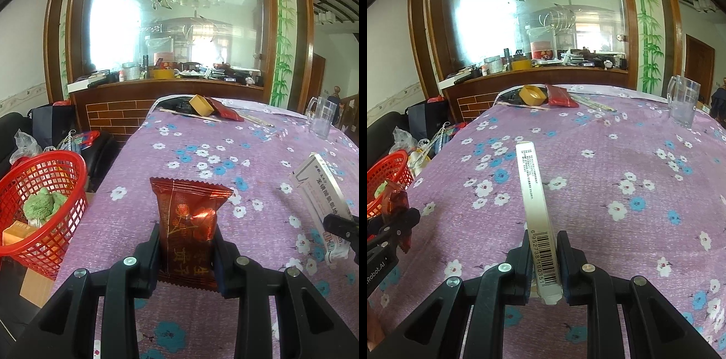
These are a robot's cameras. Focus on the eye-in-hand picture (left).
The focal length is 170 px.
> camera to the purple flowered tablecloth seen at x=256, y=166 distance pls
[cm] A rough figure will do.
27 cm
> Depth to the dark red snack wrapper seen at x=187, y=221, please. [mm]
87 mm
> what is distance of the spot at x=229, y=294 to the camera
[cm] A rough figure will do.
6 cm
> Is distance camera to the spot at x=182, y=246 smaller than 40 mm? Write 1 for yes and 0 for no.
0
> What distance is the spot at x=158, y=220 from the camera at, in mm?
181 mm
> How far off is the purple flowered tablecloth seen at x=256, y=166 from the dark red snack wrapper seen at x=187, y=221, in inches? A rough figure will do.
9 in
